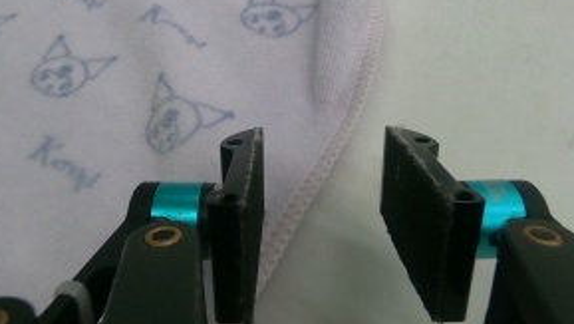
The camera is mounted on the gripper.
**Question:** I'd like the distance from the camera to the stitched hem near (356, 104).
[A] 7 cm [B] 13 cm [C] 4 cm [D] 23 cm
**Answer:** [B]

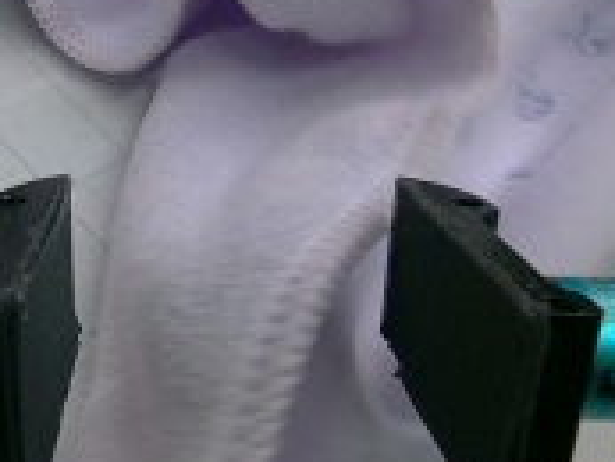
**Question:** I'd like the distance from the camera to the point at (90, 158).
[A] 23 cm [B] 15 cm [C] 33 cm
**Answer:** [B]

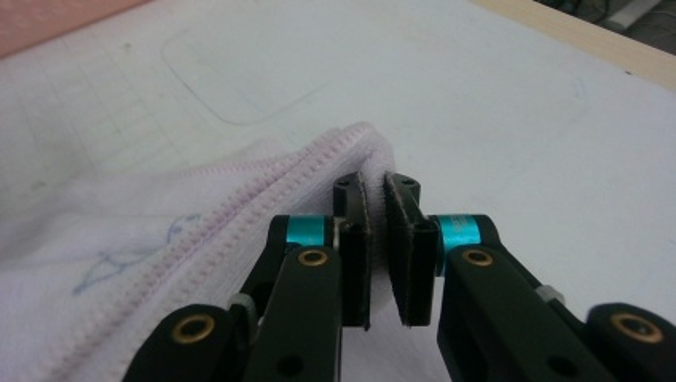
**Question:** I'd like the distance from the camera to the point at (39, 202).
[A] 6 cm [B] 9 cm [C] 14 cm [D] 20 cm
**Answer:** [D]

